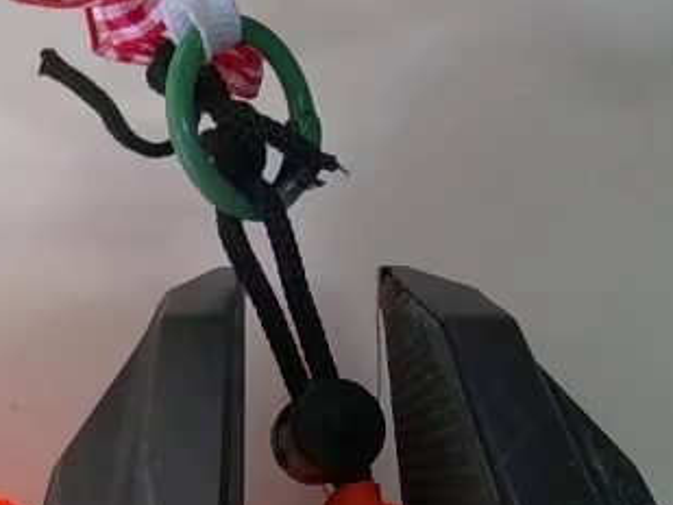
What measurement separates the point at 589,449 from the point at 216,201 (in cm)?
4.6

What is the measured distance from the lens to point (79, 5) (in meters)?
0.10

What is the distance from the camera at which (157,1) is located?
9.6 cm

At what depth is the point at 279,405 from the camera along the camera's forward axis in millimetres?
108

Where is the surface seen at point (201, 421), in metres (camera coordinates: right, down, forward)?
(-0.011, 0.014, 0.069)

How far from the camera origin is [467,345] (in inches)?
3.08

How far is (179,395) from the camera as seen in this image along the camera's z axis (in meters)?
0.07

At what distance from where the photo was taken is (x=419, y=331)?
0.285ft

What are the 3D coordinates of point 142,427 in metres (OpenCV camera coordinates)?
(-0.015, 0.014, 0.067)

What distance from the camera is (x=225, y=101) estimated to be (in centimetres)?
9.6

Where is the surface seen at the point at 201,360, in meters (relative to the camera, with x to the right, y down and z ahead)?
(-0.012, 0.010, 0.076)

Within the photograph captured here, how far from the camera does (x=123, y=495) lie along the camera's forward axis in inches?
2.52

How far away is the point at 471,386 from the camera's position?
74mm
